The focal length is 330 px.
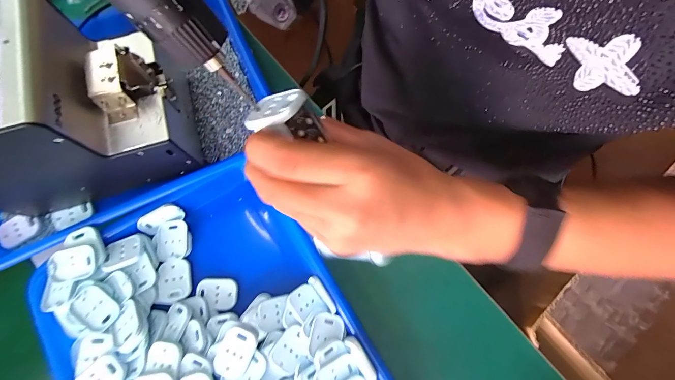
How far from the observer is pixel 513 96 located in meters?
0.23

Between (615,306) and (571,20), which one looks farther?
(615,306)

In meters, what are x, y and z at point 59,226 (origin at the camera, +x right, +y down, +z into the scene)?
(-0.288, 0.038, 0.337)

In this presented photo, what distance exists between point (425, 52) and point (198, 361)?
1.099 ft

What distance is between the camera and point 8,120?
212 millimetres

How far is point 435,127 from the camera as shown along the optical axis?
31.2 centimetres

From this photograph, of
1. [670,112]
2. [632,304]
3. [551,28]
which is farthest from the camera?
[632,304]

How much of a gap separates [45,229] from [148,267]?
0.411ft

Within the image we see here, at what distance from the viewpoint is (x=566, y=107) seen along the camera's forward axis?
19.5 cm

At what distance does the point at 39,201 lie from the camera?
0.33 metres

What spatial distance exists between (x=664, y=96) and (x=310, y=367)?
293 mm

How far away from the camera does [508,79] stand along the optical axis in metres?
0.23

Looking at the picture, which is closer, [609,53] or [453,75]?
[609,53]

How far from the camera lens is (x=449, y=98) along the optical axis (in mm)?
287

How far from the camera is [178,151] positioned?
11.90 inches

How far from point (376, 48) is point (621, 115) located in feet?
0.71

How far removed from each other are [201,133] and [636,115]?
367 millimetres

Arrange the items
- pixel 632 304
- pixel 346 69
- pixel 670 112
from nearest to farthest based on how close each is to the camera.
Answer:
pixel 670 112
pixel 346 69
pixel 632 304

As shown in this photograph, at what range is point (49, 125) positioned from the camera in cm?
22.6

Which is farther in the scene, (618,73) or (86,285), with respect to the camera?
(86,285)

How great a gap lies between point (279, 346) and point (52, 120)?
24.8 cm

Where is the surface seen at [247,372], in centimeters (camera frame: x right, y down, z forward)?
(-7.7, 15.7, 28.1)

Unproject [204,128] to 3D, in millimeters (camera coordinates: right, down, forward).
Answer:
(-152, -70, 370)
